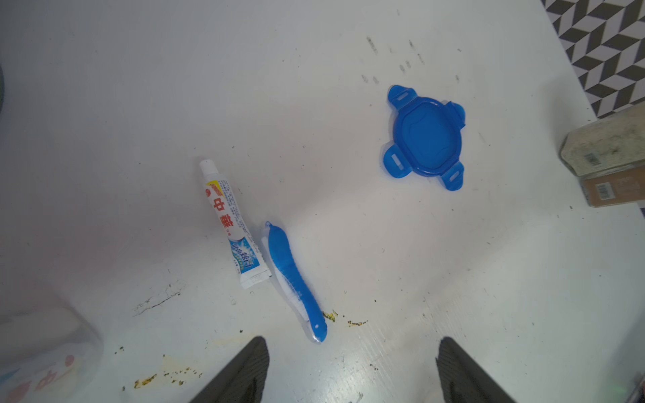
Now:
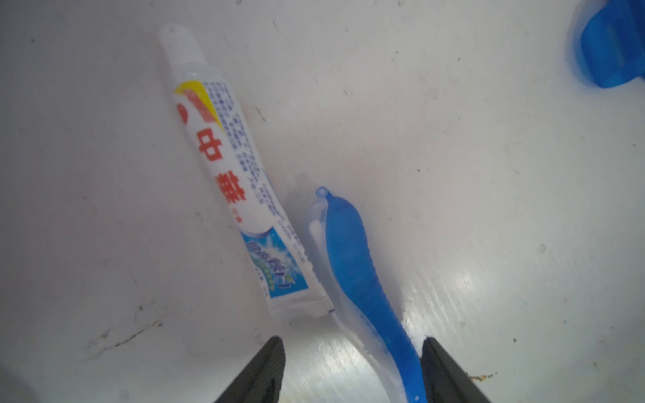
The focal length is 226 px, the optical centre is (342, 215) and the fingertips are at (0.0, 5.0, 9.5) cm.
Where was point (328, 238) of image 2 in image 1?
[270, 243]
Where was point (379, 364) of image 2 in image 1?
[295, 308]
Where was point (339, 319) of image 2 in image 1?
[274, 280]
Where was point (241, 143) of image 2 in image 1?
[232, 203]
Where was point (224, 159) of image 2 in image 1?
[225, 209]
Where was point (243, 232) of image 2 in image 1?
[230, 240]
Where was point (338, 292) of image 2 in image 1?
[274, 268]
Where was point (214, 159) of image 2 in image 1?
[220, 210]
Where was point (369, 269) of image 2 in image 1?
[290, 259]
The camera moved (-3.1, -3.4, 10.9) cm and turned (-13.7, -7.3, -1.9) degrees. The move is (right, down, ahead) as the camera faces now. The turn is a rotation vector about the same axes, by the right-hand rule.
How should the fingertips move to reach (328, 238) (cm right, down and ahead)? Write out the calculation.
In image 1: (270, 243)
Lens distortion: small
With the camera's turn undone = (270, 243) rotated by (13.7, 7.3, 1.9) degrees = (301, 187)
Disparity in y = 187 - 238 = -51 px
Pixels from centre = 187 - 215 = -28 px
Depth = (focal length * move down - pixels from centre * move ahead) / disparity = (226 * (-3.4) - (-28) * 10.9) / (-51) = (-768.4 - (-305.2)) / (-51) = -463.2 / (-51) = 9.1 cm
Right of the camera = (x - centre x) * depth / focal length = (328 - 342) * 9.1 / 226 = -0.6 cm
Down from the camera = (y - centre y) * depth / focal length = (238 - 215) * 9.1 / 226 = 0.9 cm
From the fingertips = (right, down, depth) - fingertips = (-0.6, 0.9, 9.1) - (0.0, 5.0, 9.5) = (-0.6, -4.1, -0.4) cm
Between the fingers? no
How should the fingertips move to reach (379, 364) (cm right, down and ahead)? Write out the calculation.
In image 1: (295, 308)
Lens distortion: small
With the camera's turn undone = (295, 308) rotated by (13.7, 7.3, 1.9) degrees = (325, 247)
Disparity in y = 247 - 364 = -117 px
Pixels from centre = 247 - 215 = 32 px
Depth = (focal length * move down - pixels from centre * move ahead) / disparity = (226 * (-3.4) - 32 * 10.9) / (-117) = (-768.4 - 348.8) / (-117) = -1117.2 / (-117) = 9.5 cm
Right of the camera ~ 1.5 cm
Down from the camera ~ 5.9 cm
From the fingertips = (right, down, depth) - fingertips = (1.5, 5.9, 9.5) - (0.0, 5.0, 9.5) = (1.5, 0.9, 0.0) cm
Between the fingers? yes
